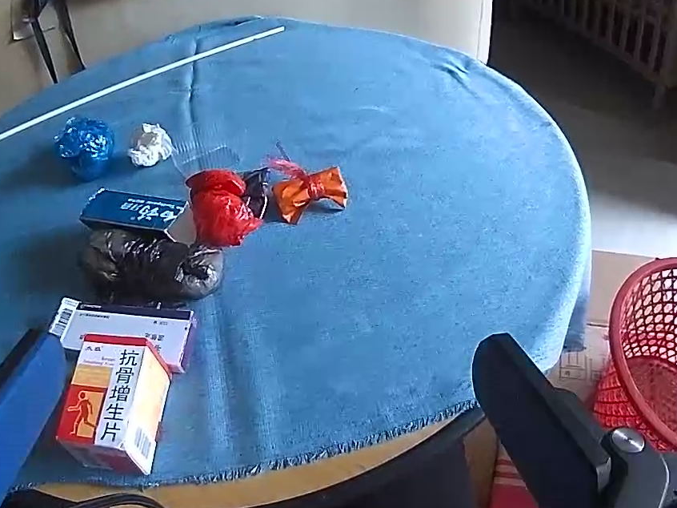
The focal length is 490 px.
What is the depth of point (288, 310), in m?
0.374
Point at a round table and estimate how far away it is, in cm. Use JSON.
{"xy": [298, 481], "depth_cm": 26.1}
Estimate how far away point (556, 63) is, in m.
2.019
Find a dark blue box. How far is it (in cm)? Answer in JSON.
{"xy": [133, 215], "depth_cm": 40.9}
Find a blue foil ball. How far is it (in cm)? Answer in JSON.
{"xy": [86, 145], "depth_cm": 53.6}
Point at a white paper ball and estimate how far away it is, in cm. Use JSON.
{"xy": [150, 145], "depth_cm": 55.1}
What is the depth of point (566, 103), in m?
1.730
